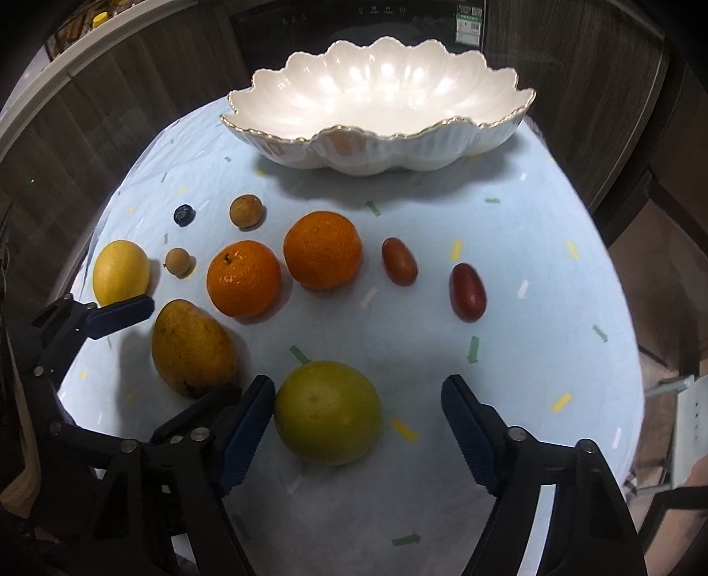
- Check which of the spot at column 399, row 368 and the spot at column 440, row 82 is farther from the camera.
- Comparing the spot at column 440, row 82 and the spot at column 399, row 368, the more distant object is the spot at column 440, row 82.
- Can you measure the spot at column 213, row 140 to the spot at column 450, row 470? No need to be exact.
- The distance separating the spot at column 213, row 140 and the spot at column 450, row 470 is roughly 40 centimetres.
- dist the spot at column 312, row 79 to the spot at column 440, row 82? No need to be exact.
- The estimated distance from the spot at column 440, row 82 to the spot at column 312, row 79 is 15 centimetres.
